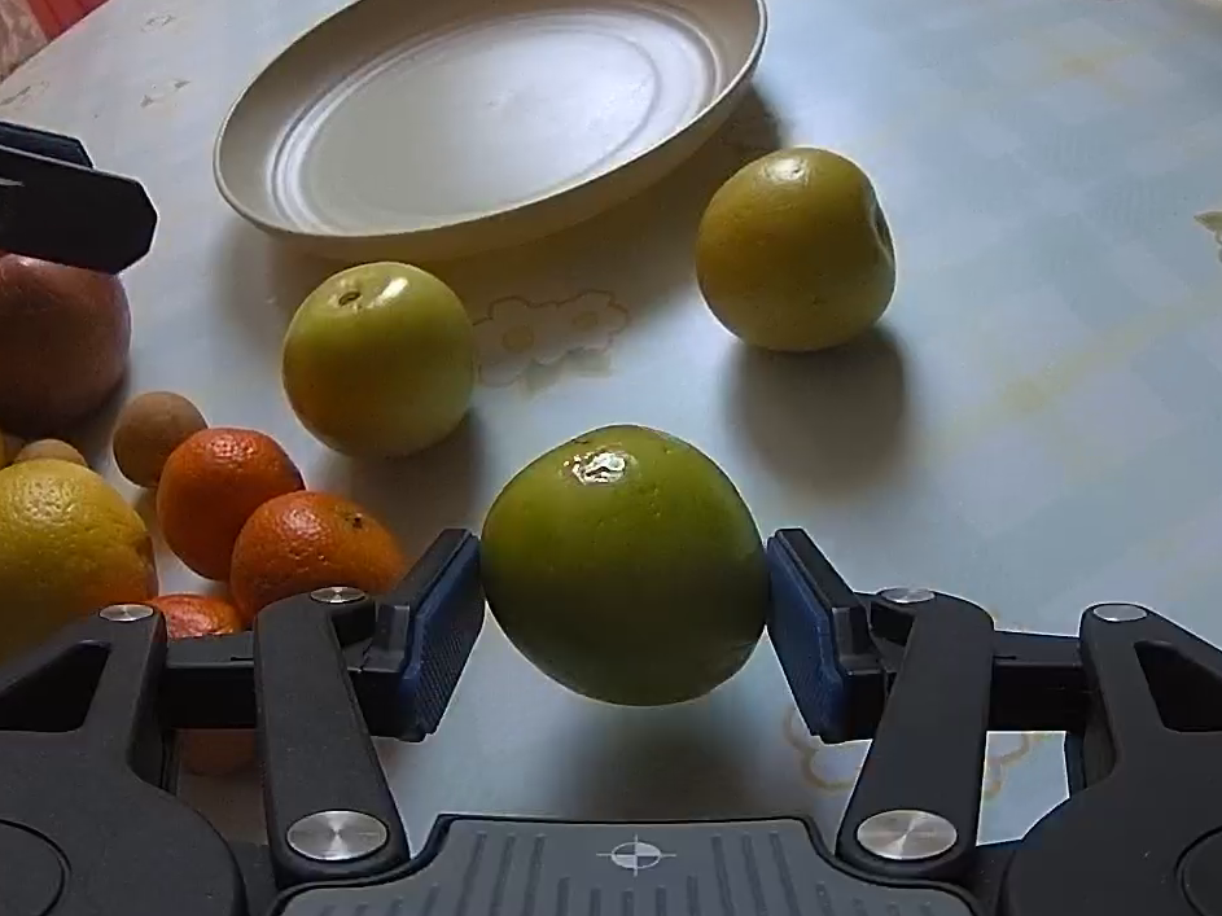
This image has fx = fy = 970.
Operator: In image pixels, stepping by dx = x of the yellow-green apple minus x of the duller yellow-green fruit at (795,249) moves you which way, left or right?
Robot: left
Operator: Suppose the camera faces due south. Is the yellow-green apple on the east or west side of the duller yellow-green fruit at (795,249)?
Robot: east
